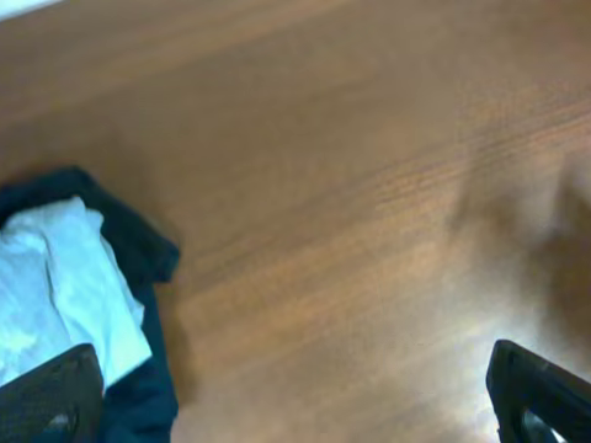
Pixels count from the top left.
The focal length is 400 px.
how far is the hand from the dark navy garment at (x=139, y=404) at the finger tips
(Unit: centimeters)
34.2 cm
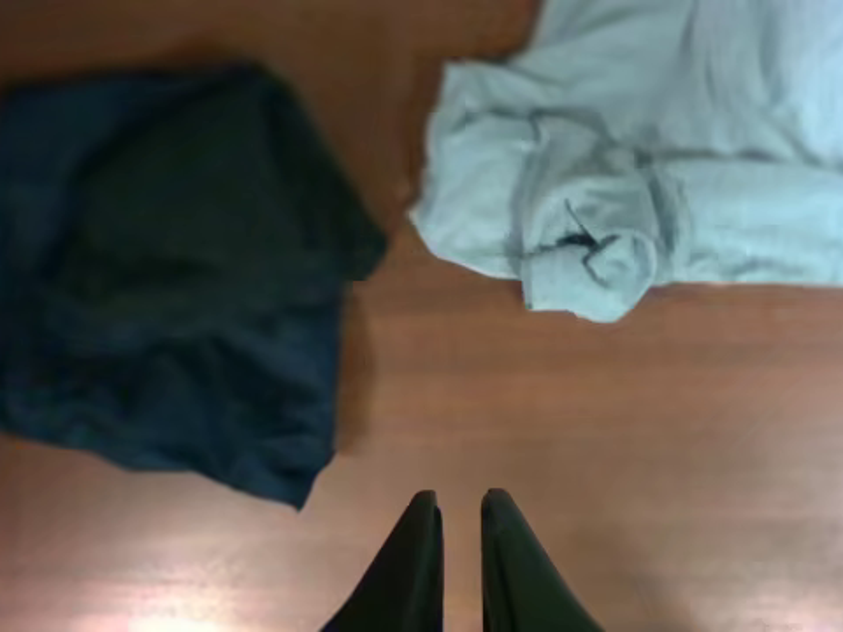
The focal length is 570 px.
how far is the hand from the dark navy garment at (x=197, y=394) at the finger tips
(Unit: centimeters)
36.9 cm
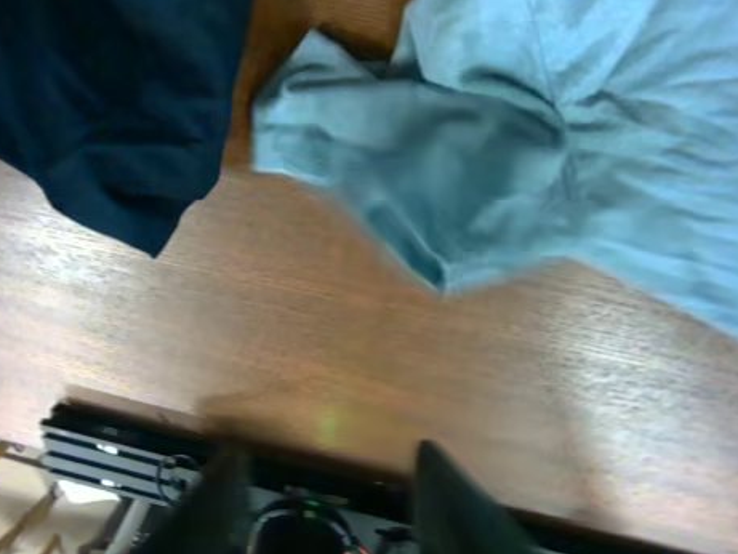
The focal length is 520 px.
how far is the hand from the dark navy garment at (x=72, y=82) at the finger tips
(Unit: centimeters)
18.9 cm
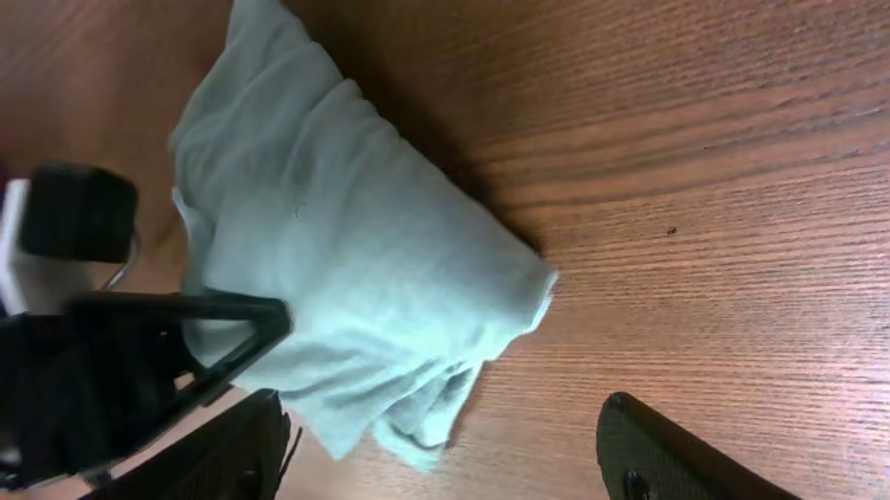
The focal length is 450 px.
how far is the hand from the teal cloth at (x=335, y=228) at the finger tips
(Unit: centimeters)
10.4 cm
